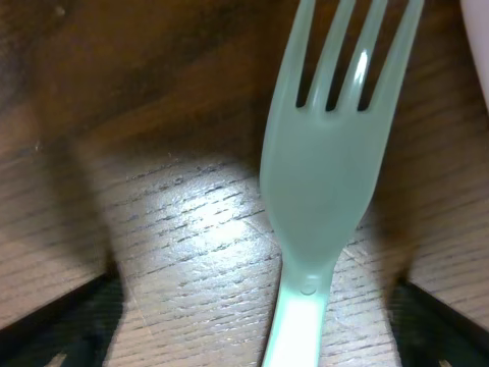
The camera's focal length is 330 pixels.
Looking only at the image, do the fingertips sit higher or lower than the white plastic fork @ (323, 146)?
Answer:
lower
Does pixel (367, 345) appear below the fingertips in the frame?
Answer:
yes
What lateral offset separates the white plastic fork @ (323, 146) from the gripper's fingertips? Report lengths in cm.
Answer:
1.6 cm right
